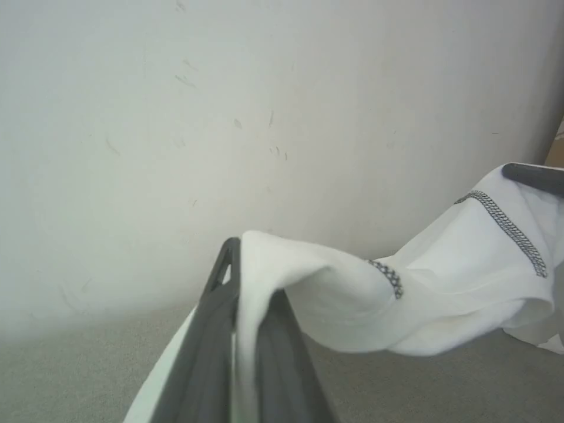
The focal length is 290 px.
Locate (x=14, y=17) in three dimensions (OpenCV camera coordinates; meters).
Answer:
(-0.318, -0.233, 0.296)

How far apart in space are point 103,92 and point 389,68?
505 mm

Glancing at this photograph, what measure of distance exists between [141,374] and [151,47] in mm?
408

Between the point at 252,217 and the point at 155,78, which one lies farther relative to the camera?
the point at 252,217

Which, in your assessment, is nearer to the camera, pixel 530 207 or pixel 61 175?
pixel 530 207

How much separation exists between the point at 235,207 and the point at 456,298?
0.41m

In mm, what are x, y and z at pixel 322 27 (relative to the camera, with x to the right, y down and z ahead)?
(67, -302, 473)

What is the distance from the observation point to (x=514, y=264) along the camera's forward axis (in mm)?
181

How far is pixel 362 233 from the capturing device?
0.72 meters

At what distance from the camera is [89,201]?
0.42 metres

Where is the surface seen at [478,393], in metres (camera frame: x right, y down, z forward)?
(0.202, 0.188, 0.312)

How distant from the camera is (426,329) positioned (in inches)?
5.93

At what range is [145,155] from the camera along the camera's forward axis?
42.7 cm

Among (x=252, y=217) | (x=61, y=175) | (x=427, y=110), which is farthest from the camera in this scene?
(x=427, y=110)

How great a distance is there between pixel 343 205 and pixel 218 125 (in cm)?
33.2

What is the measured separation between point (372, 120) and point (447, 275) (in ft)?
1.55

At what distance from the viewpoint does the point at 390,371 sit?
0.33 metres

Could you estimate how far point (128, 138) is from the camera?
406 millimetres

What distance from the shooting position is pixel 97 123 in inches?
15.00

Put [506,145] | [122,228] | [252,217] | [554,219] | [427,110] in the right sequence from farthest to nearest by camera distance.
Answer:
[506,145], [427,110], [252,217], [122,228], [554,219]

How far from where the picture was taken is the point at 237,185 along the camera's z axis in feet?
1.70

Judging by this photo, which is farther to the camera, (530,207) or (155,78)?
(155,78)

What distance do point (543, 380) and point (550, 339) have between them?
89 millimetres
